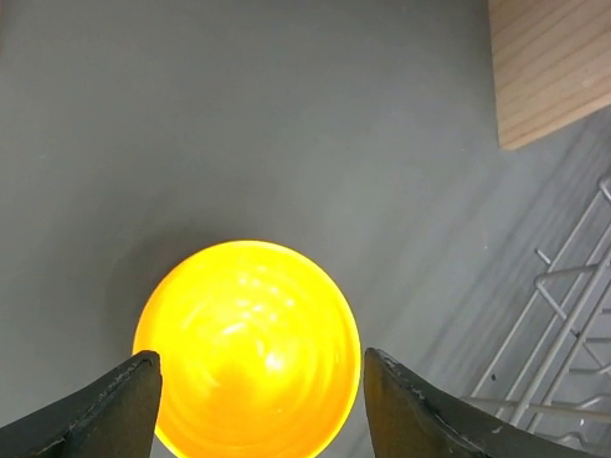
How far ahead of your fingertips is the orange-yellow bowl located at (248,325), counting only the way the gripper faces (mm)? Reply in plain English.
The orange-yellow bowl located at (248,325) lies ahead of the gripper tips, along the gripper axis, by 92 mm.

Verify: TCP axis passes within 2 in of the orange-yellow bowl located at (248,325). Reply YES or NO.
NO

